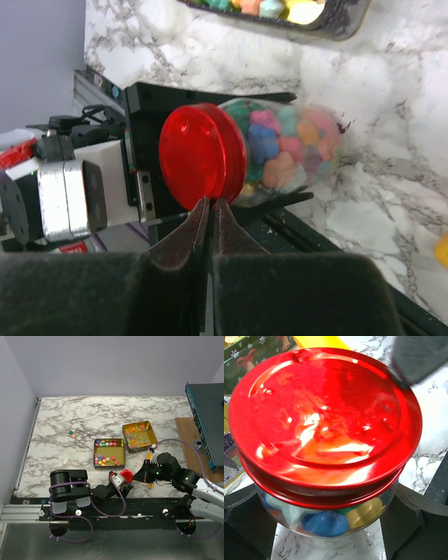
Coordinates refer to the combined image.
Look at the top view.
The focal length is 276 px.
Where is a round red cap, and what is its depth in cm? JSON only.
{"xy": [199, 157], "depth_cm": 15.4}
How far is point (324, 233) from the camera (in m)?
0.25
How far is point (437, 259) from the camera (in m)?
0.17
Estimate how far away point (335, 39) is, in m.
0.21
